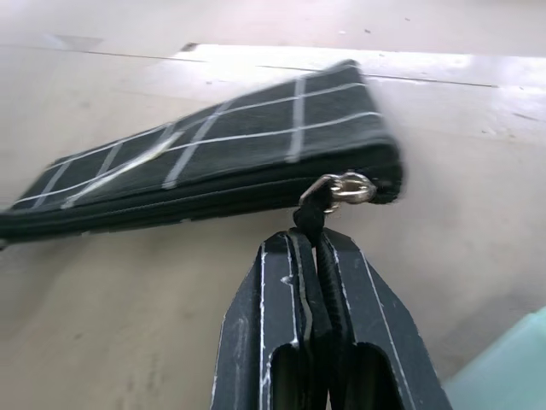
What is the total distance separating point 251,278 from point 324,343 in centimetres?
1.9

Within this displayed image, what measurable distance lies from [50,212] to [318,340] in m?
0.126

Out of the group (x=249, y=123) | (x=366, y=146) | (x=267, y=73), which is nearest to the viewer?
(x=366, y=146)

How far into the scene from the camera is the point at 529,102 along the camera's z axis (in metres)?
0.146

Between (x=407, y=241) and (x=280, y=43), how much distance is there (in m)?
0.171

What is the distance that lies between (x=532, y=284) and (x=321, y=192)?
71 mm

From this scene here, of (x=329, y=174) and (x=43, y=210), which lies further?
(x=43, y=210)

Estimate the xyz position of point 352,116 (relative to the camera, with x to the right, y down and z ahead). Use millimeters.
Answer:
(28, -29, 110)

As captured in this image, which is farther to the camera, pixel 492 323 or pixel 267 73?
pixel 267 73

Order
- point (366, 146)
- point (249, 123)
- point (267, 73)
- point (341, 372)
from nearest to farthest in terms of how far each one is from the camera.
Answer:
point (341, 372)
point (366, 146)
point (249, 123)
point (267, 73)

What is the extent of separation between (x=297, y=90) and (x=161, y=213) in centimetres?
7.5

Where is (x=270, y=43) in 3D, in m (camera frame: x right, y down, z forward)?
(0.001, -0.111, 0.231)

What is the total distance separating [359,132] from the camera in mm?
98

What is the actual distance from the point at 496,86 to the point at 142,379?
0.192m

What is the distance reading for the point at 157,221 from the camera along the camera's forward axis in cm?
12.9

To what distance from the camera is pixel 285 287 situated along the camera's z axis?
0.066 metres

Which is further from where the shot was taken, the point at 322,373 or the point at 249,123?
the point at 249,123

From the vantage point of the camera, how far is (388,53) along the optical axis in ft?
0.629

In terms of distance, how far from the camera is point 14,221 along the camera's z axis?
0.483 ft

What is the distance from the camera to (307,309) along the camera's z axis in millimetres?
65

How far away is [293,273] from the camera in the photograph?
0.070m

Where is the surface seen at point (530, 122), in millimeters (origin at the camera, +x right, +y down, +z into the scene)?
(110, -35, 140)

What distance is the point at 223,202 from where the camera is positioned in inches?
4.63
